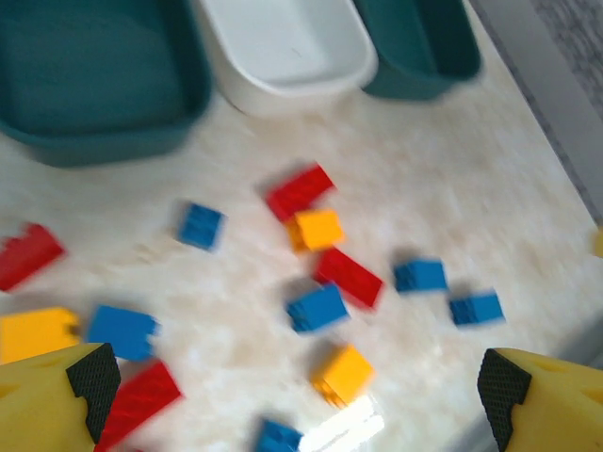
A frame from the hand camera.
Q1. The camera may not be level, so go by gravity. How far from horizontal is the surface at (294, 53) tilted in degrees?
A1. 0

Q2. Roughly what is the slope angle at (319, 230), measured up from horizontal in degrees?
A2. 1

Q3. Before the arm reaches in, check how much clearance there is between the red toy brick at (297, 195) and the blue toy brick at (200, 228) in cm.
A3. 4.7

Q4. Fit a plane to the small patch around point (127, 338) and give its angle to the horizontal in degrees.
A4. 1

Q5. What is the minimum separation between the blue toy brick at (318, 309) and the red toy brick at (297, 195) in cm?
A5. 6.9

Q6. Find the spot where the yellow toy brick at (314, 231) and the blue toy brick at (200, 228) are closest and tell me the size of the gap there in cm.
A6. 6.2

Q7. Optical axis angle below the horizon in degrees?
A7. 61

